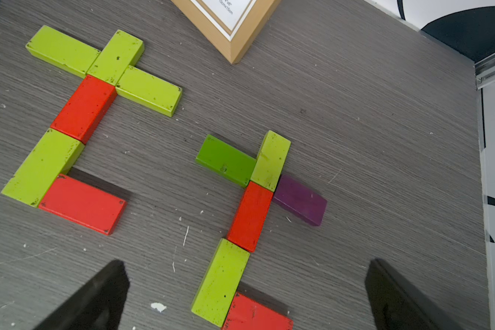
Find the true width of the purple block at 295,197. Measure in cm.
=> 3.1 centimeters.
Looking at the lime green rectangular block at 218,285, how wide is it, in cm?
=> 3.0 centimeters.
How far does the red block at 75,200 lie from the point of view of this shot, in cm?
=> 21.4 centimeters.
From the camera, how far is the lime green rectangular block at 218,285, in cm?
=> 22.1 centimeters.
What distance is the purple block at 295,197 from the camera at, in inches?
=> 10.6 inches.
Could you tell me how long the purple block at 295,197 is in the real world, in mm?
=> 59 millimeters.
